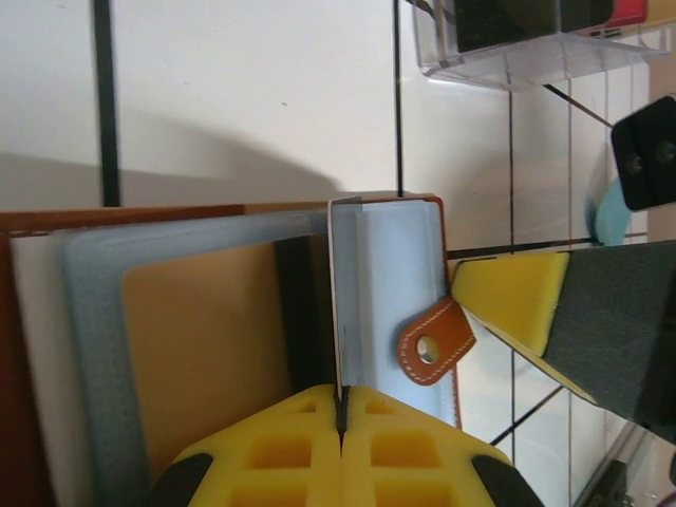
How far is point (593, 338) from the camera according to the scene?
0.426 feet

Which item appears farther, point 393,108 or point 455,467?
point 393,108

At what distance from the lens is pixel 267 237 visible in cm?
10.3

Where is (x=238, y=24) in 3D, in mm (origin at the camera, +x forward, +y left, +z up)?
(107, 25, 60)

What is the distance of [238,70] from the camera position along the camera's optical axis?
4.22 inches

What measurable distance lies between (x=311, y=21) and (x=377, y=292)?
8.5 centimetres

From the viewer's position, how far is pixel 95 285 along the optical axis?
0.240ft

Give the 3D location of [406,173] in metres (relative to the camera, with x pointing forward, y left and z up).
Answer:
(0.158, -0.027, 0.031)

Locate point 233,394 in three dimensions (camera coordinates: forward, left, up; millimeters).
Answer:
(91, 22, -30)

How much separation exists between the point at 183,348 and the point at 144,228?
0.082 ft

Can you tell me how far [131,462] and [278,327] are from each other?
40 millimetres

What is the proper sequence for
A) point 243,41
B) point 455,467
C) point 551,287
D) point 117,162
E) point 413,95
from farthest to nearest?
point 413,95, point 551,287, point 243,41, point 117,162, point 455,467

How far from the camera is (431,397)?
15.6 cm

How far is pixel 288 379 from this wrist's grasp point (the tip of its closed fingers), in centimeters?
1.6

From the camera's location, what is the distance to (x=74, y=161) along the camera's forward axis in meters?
0.082

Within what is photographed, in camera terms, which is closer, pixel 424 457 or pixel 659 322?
pixel 424 457

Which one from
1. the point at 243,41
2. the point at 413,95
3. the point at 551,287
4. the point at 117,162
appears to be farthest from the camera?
the point at 413,95

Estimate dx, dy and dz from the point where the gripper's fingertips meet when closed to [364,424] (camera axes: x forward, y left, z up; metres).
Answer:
(-0.021, -0.004, 0.005)

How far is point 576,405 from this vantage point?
31.3 cm

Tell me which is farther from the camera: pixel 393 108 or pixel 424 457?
pixel 393 108

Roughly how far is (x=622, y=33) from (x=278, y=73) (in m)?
0.160

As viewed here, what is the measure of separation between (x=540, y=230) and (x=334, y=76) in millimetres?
182

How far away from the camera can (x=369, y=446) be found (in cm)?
6.7

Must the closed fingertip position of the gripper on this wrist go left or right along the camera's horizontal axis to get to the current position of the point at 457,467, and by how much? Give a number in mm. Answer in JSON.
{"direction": "right", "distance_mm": 16}

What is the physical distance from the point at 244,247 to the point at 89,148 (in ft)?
0.122

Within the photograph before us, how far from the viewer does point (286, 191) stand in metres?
0.119

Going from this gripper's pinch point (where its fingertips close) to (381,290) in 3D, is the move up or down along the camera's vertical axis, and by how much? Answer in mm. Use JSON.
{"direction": "up", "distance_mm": 23}
